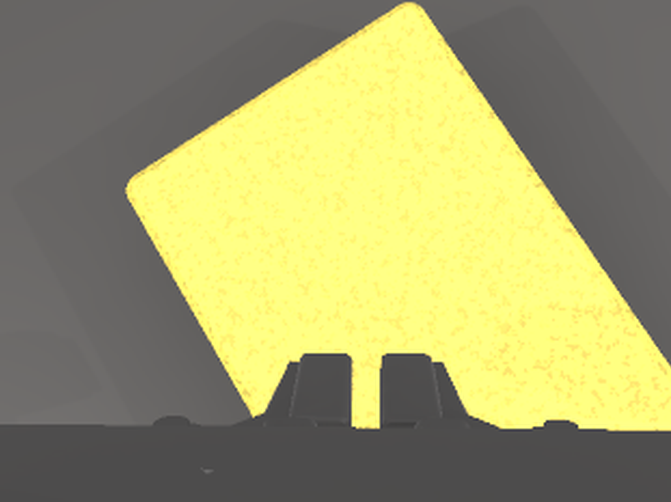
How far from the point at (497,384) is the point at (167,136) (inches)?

3.9 inches.

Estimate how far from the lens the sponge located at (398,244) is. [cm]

18.0 centimetres.

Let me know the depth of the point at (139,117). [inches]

8.8 inches.

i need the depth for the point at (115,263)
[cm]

21.6 centimetres.

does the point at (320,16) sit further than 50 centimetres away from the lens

No.

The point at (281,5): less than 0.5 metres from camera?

Yes.

